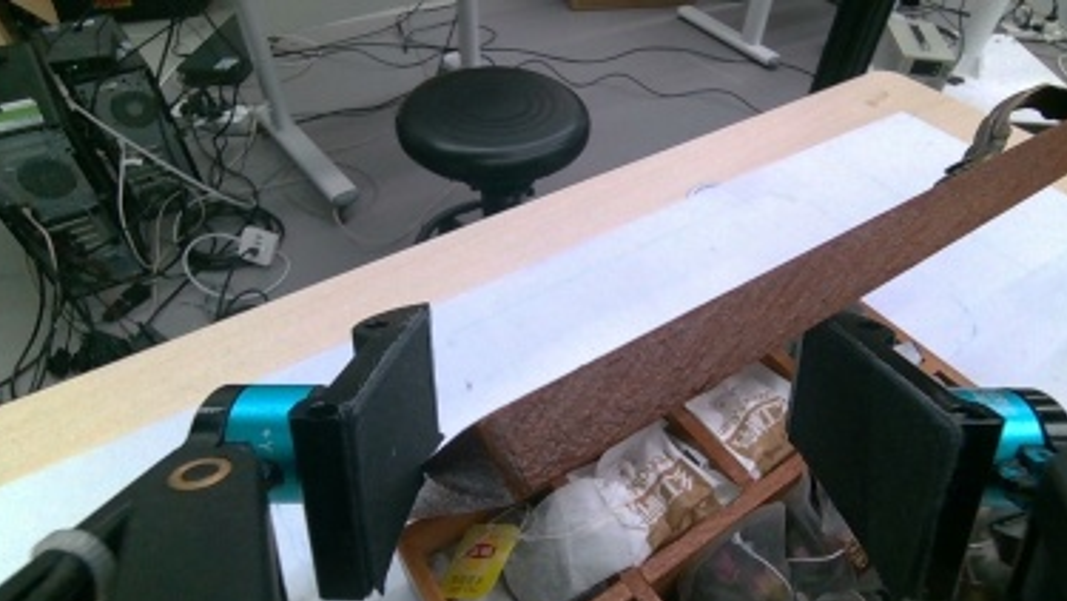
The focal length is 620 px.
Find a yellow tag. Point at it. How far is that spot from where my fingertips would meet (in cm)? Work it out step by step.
Where the fingertips would meet: pixel (613, 382), depth: about 11.4 cm
Yellow tag: pixel (482, 551), depth: about 23.5 cm
Forward = object depth - fingertip depth = 23.5 - 11.4 = 12.1 cm
Right of the fingertips: about -4.0 cm
Down from the fingertips: about 7.2 cm
Distance = sqrt(forward^2 + right^2 + down^2) = sqrt(12.1^2 + (-4.0)^2 + 7.2^2) = 14.6 cm
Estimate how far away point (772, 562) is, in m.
0.23
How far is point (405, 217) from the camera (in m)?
1.52
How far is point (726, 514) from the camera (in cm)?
24.1
